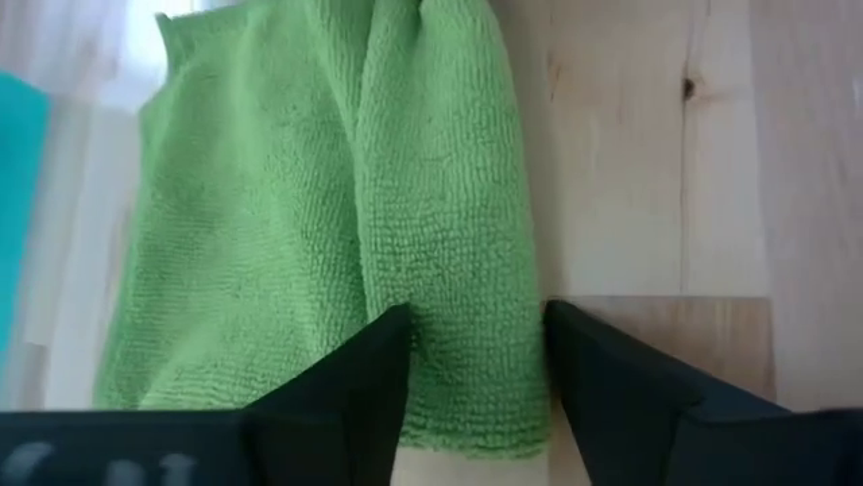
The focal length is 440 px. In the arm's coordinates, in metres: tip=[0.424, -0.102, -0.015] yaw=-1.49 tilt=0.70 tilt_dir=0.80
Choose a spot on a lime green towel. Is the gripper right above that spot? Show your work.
Lime green towel: pixel (333, 200)
Going straight down, the gripper lands at: (475, 323)
Gap right in the image ≈ -0.046 m
Gap up in the image ≈ 0.037 m
Image right, in the arm's axes = (cos(yaw), sin(yaw)) = (cos(-1.49), sin(-1.49)) = (0.081, -0.997)
Image up, in the arm's axes = (-sin(yaw), cos(yaw)) = (0.997, 0.081)
Move = gap right × image right + gap up × image up = -0.046 × (0.081, -0.997) + 0.037 × (0.997, 0.081) = (0.033, 0.049) m
New position = tip + move = (0.424, -0.102) + (0.033, 0.049) = (0.457, -0.053) m
Distance to move = √(0.033² + 0.049²) = 0.059 m
Lined up (within 0.02 m)? 0.059 ≥ 0.02, so no
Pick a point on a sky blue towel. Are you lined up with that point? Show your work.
Sky blue towel: pixel (22, 99)
Going straight down, the gripper lands at: (475, 323)
Gap right in the image ≈ -0.261 m
Gap up in the image ≈ 0.120 m
Image right, in the arm's axes = (cos(yaw), sin(yaw)) = (cos(-1.49), sin(-1.49)) = (0.081, -0.997)
Image up, in the arm's axes = (-sin(yaw), cos(yaw)) = (0.997, 0.081)
Move = gap right × image right + gap up × image up = -0.261 × (0.081, -0.997) + 0.120 × (0.997, 0.081) = (0.098, 0.270) m
New position = tip + move = (0.424, -0.102) + (0.098, 0.270) = (0.522, 0.168) m
Distance to move = √(0.098² + 0.270²) = 0.287 m
Lined up (within 0.02 m)? 0.287 ≥ 0.02, so no
